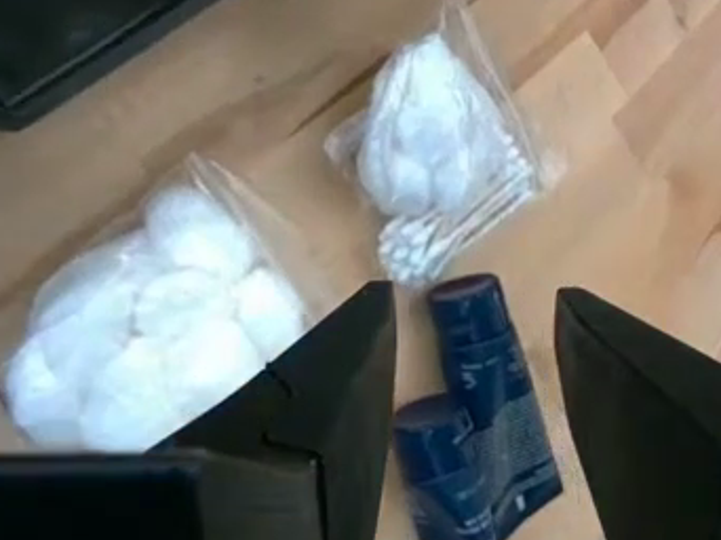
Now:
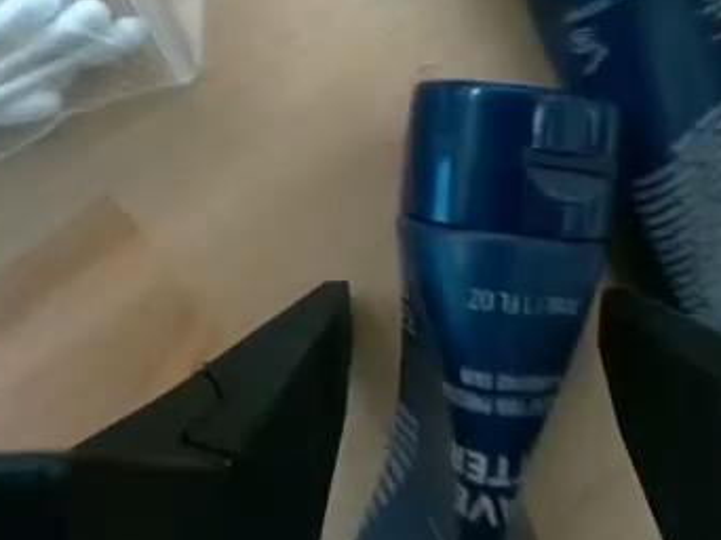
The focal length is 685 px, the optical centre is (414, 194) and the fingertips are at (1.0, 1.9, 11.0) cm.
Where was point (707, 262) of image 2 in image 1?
[496, 469]
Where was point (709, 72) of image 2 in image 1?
[506, 393]
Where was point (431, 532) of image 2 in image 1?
out of view
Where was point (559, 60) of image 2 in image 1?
[452, 378]
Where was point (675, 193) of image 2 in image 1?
[491, 438]
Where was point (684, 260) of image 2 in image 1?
[489, 467]
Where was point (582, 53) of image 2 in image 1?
[466, 380]
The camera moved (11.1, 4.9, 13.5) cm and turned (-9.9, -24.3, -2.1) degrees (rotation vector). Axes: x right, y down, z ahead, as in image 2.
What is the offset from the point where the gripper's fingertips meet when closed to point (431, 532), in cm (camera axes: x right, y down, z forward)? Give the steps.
Same point in image 1: out of view, so can't triangulate
Depth ≈ 9.2 cm
Right of the camera = (x - centre x) × depth / focal length = (431 - 414) × 9.2 / 685 = 0.2 cm
Down from the camera = (y - centre y) × depth / focal length = (532 - 194) × 9.2 / 685 = 4.5 cm
From the fingertips = (right, down, depth) - fingertips = (0.2, 4.5, 9.2) - (1.0, 1.9, 11.0) = (-0.8, 2.6, -1.8) cm
If I closed now, would that point be between the fingertips? no
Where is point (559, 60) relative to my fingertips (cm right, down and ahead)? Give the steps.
Same point in image 1: (452, 378)
Lens distortion: small
With the camera's turn undone = (452, 378) rotated by (9.9, 24.3, 2.1) degrees = (758, 275)
Parallax in y = 275 - 60 = 215 px
Pixels from centre = 275 - 194 = 81 px
Depth = (focal length × move down - pixels from centre × move ahead) / parallax = (685 × 4.9 - 81 × 13.5) / 215 = (3356.5 - 1093.5) / 215 = 2263 / 215 = 10.5 cm
Right of the camera = (x - centre x) × depth / focal length = (559 - 414) × 10.5 / 685 = 2.2 cm
Down from the camera = (y - centre y) × depth / focal length = (60 - 194) × 10.5 / 685 = -2.1 cm
From the fingertips = (right, down, depth) - fingertips = (2.2, -2.1, 10.5) - (1.0, 1.9, 11.0) = (1.2, -4.0, -0.5) cm
If I closed now, would that point be between the fingertips? no
